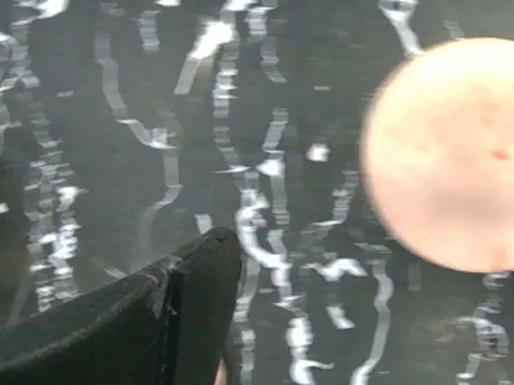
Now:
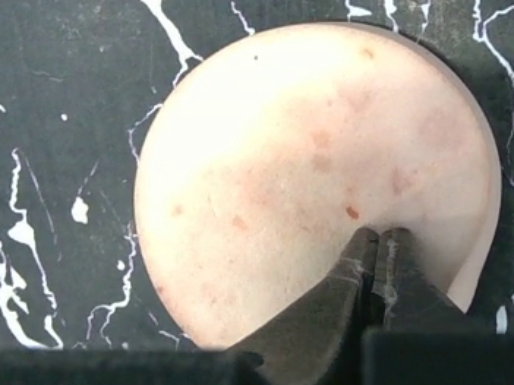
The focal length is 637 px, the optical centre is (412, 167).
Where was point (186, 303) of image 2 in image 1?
[401, 206]
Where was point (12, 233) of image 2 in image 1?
[262, 167]
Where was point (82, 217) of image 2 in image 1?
[320, 157]
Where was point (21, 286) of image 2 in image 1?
[263, 206]
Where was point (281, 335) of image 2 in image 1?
on the gripper
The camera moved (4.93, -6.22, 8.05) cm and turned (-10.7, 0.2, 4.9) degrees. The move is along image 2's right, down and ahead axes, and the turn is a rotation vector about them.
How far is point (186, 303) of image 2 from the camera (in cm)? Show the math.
Same point in image 1: (401, 206)
Lens distortion: small
Corrected for the turn = (401, 206) rotated by (10.7, -0.2, -4.9) degrees = (397, 88)
Shift in y = 88 - 303 = -215 px
Pixels from centre = 88 - 167 = -79 px
Depth = (focal length · move down - pixels from centre · move ahead) / shift = (637 · (-6.22) - (-79) · 8.05) / (-215) = (-3962.14 - (-635.95)) / (-215) = -3326.19 / (-215) = 15.5 cm
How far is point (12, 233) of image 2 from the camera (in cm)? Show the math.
Same point in image 1: (262, 167)
Lens distortion: small
Corrected for the turn = (262, 167) rotated by (10.7, -0.2, -4.9) degrees = (253, 60)
Shift in x = 253 - 12 = 241 px
Pixels from centre = 253 - 412 = -159 px
Depth = (focal length · move right - pixels from centre · move ahead) / shift = (637 · 4.93 - (-159) · 8.05) / 241 = (3140.41 - (-1279.95)) / 241 = 4420.36 / 241 = 18.3 cm
